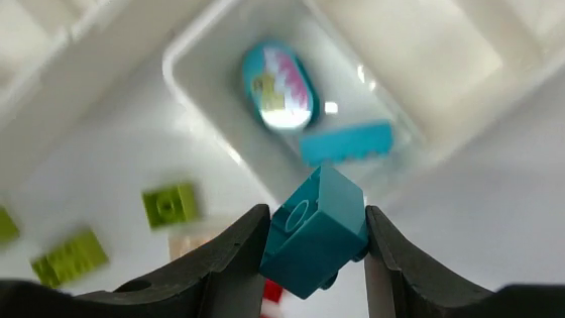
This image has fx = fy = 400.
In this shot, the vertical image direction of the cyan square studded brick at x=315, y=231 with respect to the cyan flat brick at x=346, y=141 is down.
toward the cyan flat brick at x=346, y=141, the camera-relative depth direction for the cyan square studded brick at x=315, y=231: farther
